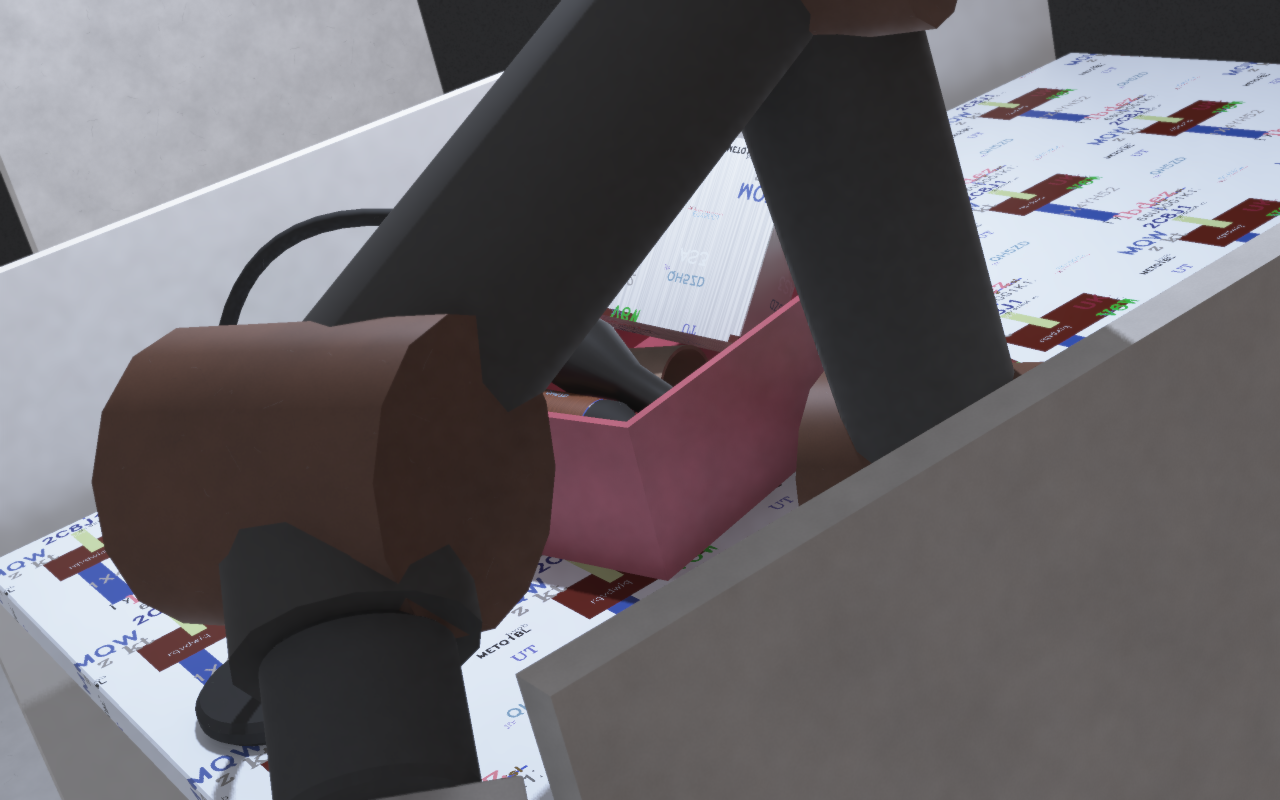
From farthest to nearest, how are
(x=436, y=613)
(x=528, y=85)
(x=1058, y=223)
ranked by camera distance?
(x=1058, y=223) → (x=528, y=85) → (x=436, y=613)

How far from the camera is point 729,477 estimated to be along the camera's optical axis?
123.6 centimetres

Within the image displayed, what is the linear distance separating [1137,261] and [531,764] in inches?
30.33

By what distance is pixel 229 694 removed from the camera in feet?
3.792

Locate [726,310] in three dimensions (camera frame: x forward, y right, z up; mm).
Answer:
(1327, 67, 69)

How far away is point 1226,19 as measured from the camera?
3.426 m

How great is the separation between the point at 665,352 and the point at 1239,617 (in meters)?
0.728

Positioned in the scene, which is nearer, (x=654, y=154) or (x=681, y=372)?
(x=654, y=154)

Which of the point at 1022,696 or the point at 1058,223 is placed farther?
the point at 1058,223

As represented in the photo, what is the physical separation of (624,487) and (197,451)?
0.630 m

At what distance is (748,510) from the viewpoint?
4.125 feet

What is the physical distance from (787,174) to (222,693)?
0.640 m

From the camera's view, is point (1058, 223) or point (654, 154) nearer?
point (654, 154)

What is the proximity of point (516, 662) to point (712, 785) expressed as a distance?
601mm

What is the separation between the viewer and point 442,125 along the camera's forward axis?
1710mm

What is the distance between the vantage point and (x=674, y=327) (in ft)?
4.421

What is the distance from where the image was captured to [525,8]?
12.433ft

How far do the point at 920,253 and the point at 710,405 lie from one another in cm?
50.2

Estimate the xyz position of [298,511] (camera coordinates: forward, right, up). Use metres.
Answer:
(0.543, -0.108, -0.035)

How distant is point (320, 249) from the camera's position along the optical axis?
1.661m

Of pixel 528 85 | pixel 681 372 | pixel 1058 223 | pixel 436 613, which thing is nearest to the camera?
pixel 436 613

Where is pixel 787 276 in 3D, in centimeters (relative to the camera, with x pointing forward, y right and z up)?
(135.6, 11.6, 9.7)

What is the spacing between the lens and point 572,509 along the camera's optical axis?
1224mm
